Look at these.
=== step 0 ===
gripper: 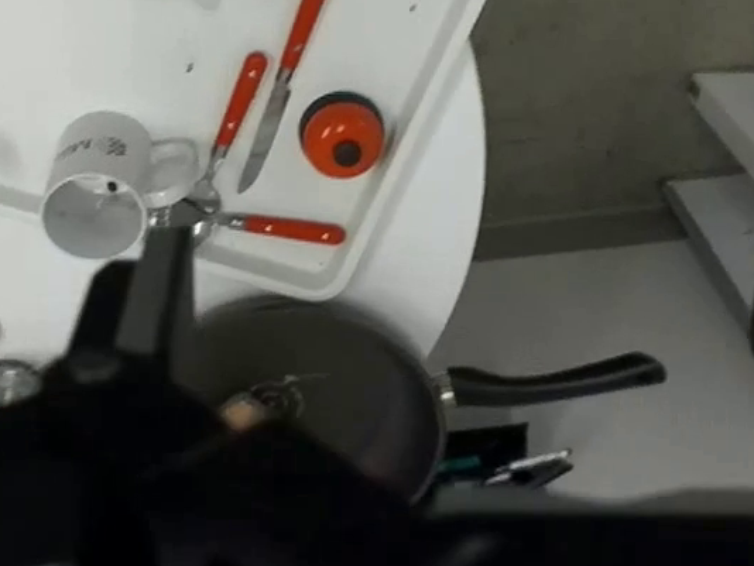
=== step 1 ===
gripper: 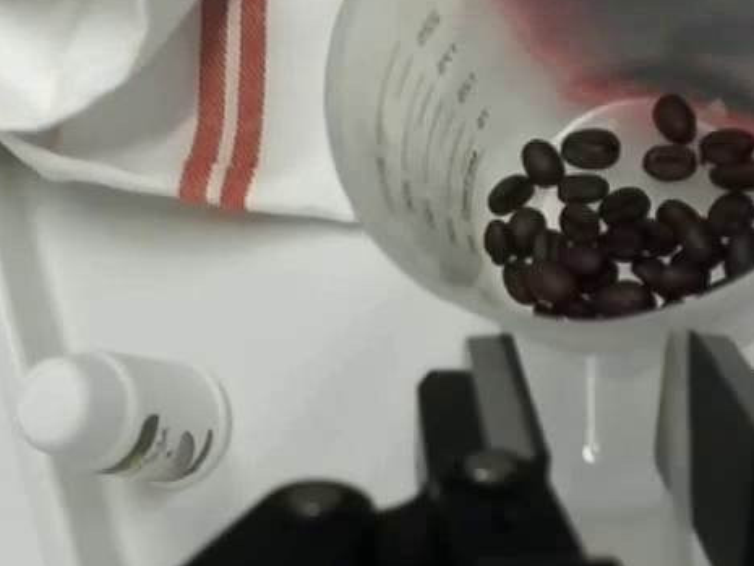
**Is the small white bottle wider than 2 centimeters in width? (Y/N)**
Y

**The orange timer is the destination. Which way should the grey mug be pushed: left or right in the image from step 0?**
right

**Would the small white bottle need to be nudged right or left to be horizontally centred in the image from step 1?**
right

